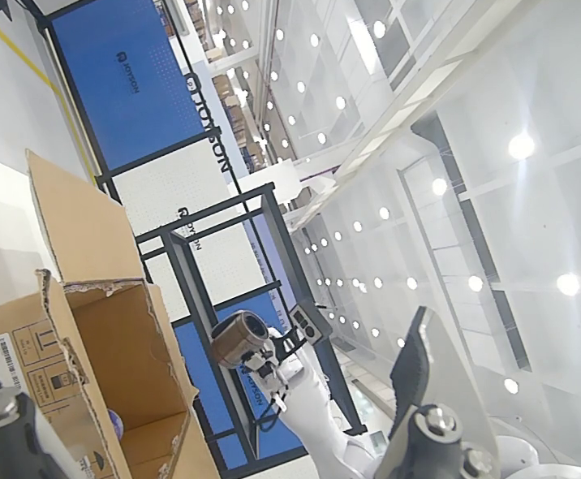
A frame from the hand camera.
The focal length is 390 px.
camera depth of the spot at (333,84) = 5.99m
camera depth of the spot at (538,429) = 5.11m
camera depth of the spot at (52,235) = 0.31m
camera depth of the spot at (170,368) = 0.56m
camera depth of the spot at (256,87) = 6.01m
